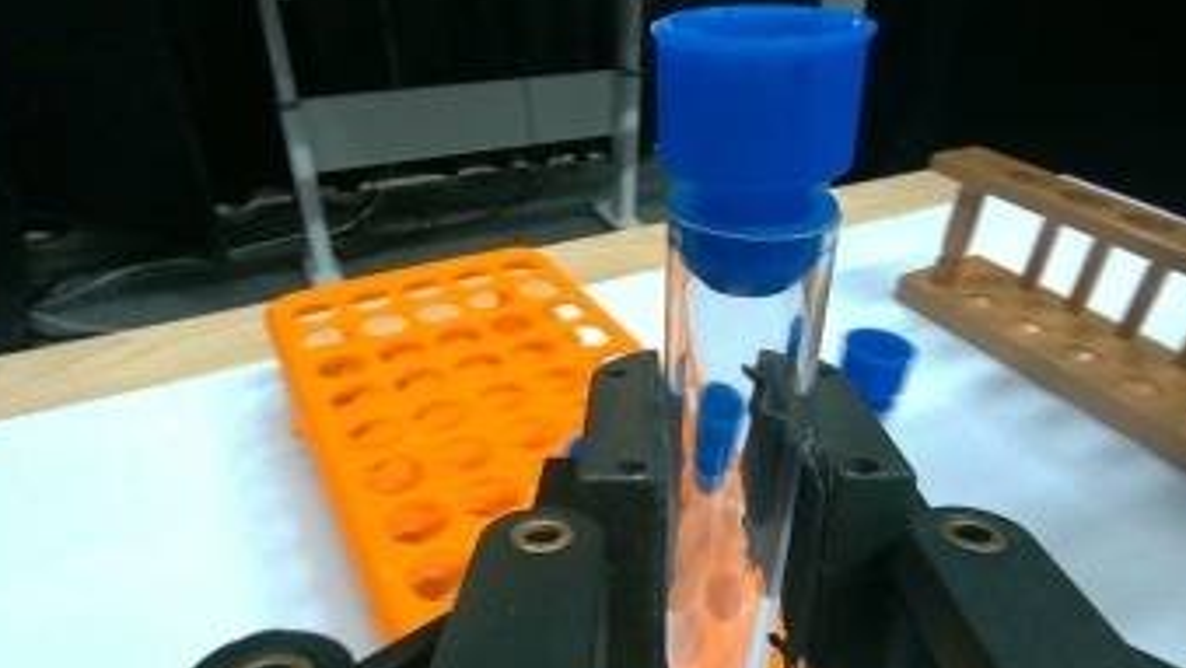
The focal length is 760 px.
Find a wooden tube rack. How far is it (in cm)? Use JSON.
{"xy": [1159, 375], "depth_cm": 35.9}
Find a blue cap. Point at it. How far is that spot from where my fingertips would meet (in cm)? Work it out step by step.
Where the fingertips would meet: at (705, 443), depth ≈ 11.4 cm
Blue cap: at (757, 113), depth ≈ 5.0 cm
Forward = object depth - fingertip depth = 5.0 - 11.4 = -6.4 cm
Right of the fingertips ≈ -0.2 cm
Down from the fingertips ≈ -2.6 cm
Distance = √(forward² + right² + down²) = √((-6.4)² + (-0.2)² + (-2.6)²) = 6.9 cm
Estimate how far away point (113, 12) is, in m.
1.267
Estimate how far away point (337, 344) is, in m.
0.291
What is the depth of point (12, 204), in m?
1.539
